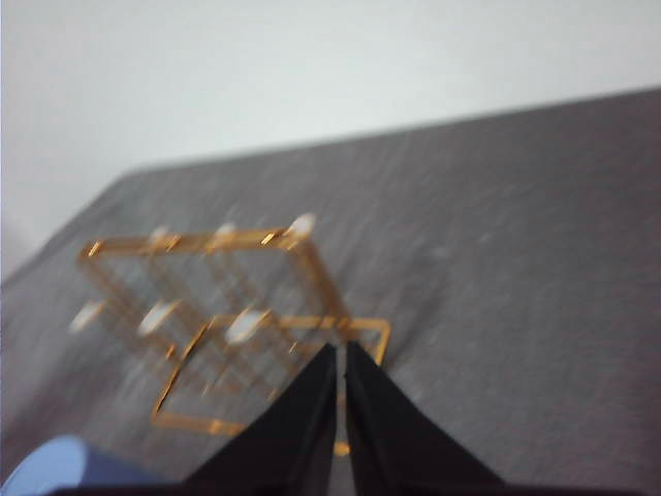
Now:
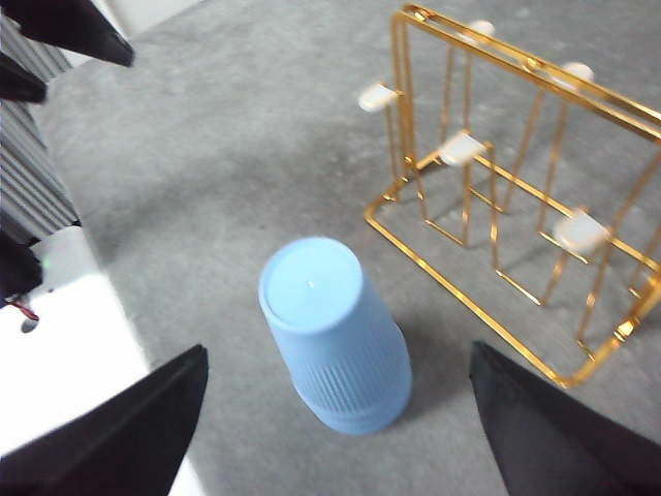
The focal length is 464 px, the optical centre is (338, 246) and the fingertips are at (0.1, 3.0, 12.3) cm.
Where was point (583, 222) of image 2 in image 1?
[246, 318]
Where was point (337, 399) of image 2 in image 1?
out of view
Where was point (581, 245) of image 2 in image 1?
[248, 332]
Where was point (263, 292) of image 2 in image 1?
out of view
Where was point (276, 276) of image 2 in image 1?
out of view
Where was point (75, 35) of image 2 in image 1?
out of view
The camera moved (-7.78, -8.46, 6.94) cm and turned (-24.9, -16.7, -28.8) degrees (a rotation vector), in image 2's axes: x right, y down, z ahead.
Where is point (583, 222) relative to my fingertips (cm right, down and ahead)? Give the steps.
In image 1: (246, 318)
Lens distortion: small
Corrected for the turn = (246, 318) rotated by (24.9, 16.7, 28.8) degrees = (406, 99)
Disparity in x = 406 - 583 = -177 px
Pixels from centre = 406 - 338 = 68 px
Depth = (focal length * move right - pixels from centre * move ahead) / disparity = (464 * (-7.78) - 68 * 6.94) / (-177) = (-3609.92 - 471.92) / (-177) = -4081.84 / (-177) = 23.1 cm
Right of the camera = (x - centre x) * depth / focal length = (583 - 338) * 23.1 / 464 = 12.2 cm
Down from the camera = (y - centre y) * depth / focal length = (222 - 246) * 23.1 / 464 = -1.2 cm
From the fingertips = (right, down, depth) - fingertips = (12.2, -1.2, 23.1) - (0.1, 3.0, 12.3) = (12.1, -4.2, 10.8) cm
If I closed now, would that point be between the fingertips? no
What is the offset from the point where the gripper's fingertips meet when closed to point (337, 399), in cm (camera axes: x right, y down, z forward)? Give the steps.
In image 1: out of view, so can't triangulate
Depth by eye: about 28.8 cm
Right of the camera = (x - centre x) * depth / focal length = (337 - 338) * 28.8 / 464 = -0.1 cm
Down from the camera = (y - centre y) * depth / focal length = (399 - 246) * 28.8 / 464 = 9.5 cm
From the fingertips = (right, down, depth) - fingertips = (-0.1, 9.5, 28.8) - (0.1, 3.0, 12.3) = (-0.2, 6.5, 16.5) cm
If I closed now, would that point be between the fingertips? no
